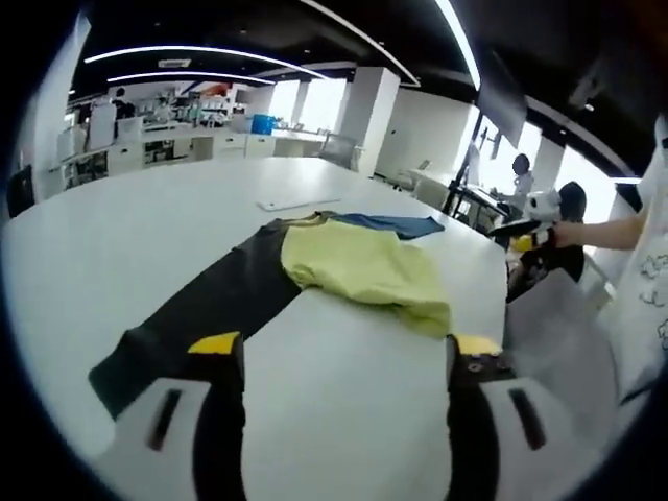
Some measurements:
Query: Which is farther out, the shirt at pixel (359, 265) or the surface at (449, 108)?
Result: the surface at (449, 108)
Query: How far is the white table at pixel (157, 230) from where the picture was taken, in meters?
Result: around 0.323 meters
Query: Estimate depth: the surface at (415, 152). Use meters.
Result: around 4.688 meters
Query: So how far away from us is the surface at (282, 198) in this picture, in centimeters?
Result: around 59.6 centimeters
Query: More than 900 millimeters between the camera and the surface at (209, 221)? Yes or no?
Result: no
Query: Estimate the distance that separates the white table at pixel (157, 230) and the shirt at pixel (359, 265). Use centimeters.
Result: around 41.5 centimeters
